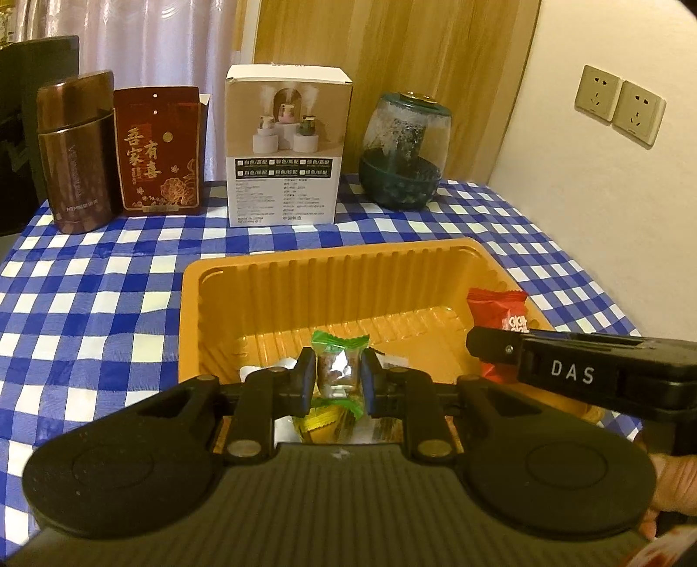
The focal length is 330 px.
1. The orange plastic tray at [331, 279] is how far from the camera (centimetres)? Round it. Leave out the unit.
27
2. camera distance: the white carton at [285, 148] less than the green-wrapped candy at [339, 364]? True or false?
false
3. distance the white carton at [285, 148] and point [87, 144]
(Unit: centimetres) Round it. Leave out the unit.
25
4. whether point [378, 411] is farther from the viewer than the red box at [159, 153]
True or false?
false
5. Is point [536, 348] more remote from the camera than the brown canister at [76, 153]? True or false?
false
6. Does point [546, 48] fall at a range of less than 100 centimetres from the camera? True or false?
true
